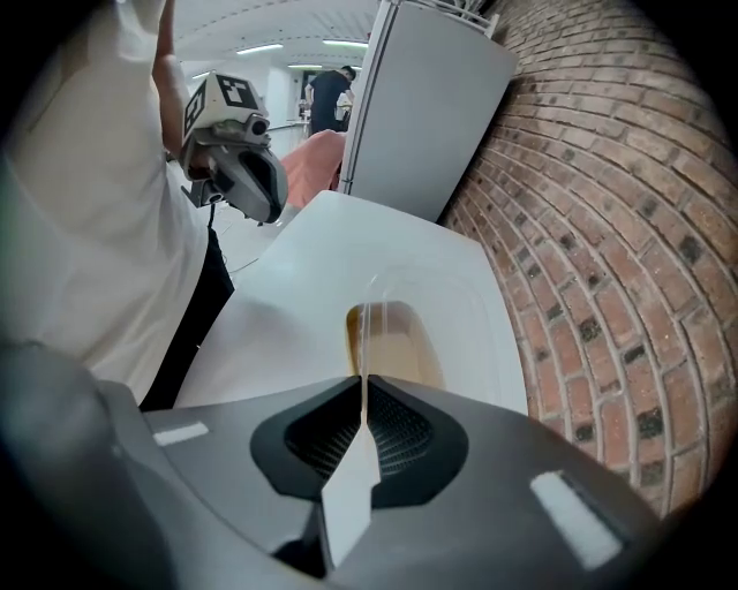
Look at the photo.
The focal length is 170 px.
The range offset of the spot at (278, 229) beyond the spot at (236, 303) is 107.3 centimetres.
Between the spot at (343, 173) and the spot at (422, 231), the one that lies farther from the camera is the spot at (343, 173).
Measured from the camera, the farther of the spot at (479, 216) and the spot at (412, 210) is the spot at (412, 210).
The spot at (294, 377) appears at a camera distance of 21.4 centimetres.
